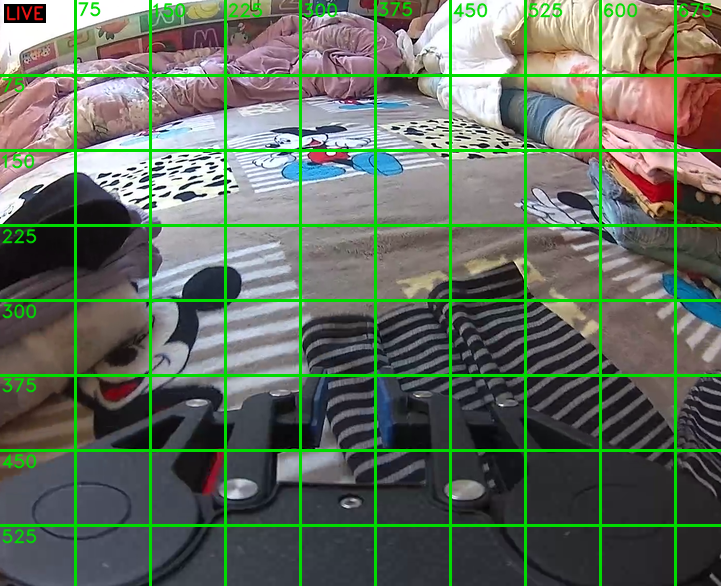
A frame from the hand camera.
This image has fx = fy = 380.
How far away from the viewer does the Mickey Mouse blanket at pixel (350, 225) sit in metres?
0.406 m

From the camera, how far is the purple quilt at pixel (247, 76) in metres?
1.053 m

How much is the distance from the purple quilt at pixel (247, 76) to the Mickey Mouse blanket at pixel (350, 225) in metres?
0.965 m

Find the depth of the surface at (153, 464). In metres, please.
0.061 m

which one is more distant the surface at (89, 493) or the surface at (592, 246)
the surface at (592, 246)

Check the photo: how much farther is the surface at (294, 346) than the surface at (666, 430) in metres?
0.096 m

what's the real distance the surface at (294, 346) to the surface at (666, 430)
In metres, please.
0.263 m

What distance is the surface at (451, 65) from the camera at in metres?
0.936 m

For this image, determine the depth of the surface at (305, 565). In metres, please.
0.045 m

